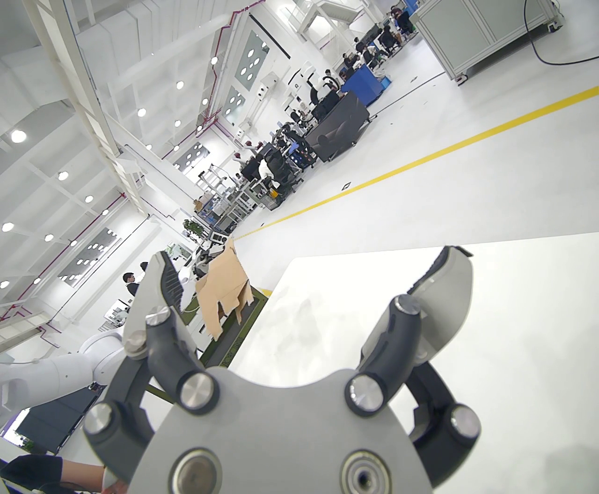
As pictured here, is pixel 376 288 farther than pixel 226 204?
No

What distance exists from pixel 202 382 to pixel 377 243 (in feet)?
5.229

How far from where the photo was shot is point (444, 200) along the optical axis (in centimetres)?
137.6

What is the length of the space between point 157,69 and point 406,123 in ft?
16.071

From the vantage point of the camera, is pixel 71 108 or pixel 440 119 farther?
pixel 71 108

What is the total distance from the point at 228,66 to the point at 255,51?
85.1cm

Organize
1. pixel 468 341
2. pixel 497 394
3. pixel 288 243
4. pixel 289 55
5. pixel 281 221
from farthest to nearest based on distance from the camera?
pixel 289 55
pixel 281 221
pixel 288 243
pixel 468 341
pixel 497 394

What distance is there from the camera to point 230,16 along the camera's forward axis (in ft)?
15.385

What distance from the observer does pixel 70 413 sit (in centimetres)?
248.8

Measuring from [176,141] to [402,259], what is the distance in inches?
241.52

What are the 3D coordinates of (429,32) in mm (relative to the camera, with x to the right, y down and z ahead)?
(1252, -1931, 1946)

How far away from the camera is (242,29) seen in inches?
209.43

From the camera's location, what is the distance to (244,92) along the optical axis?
588.3cm

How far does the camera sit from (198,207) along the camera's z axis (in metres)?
4.100

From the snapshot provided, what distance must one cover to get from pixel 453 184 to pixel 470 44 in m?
1.610

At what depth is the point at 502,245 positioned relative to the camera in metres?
0.346

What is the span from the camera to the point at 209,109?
5722mm

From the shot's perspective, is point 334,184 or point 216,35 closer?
point 334,184

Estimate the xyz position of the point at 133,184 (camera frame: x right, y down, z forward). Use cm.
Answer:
(-321.0, -101.8, 421.2)

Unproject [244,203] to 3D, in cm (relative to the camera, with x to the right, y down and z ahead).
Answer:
(-103.1, -64.5, 435.4)

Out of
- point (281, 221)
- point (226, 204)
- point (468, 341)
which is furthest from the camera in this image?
point (226, 204)

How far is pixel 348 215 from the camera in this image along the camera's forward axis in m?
2.029

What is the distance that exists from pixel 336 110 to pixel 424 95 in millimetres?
1086
